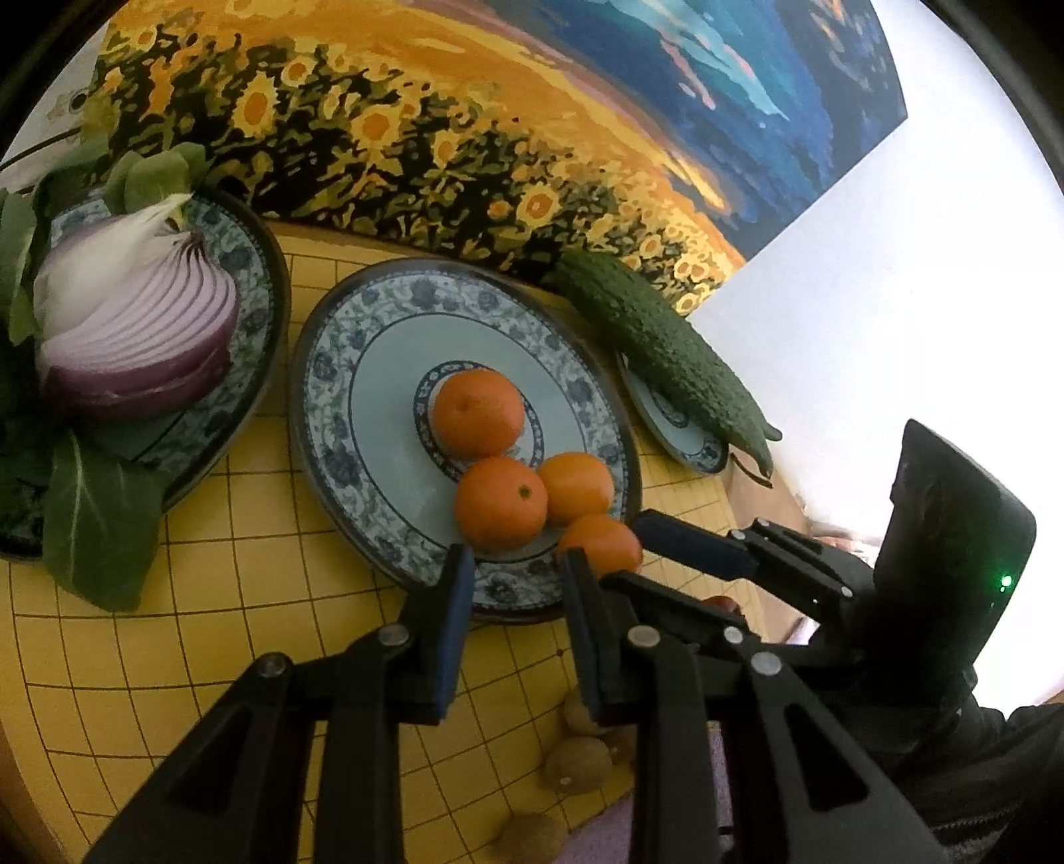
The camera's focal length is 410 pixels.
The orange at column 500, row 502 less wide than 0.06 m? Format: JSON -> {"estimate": true}
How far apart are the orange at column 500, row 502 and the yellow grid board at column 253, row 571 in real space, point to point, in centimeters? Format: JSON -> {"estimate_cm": 8.6}
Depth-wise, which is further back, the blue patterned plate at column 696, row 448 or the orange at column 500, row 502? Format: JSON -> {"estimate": "blue patterned plate"}
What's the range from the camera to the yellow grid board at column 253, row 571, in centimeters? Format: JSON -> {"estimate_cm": 10.6}
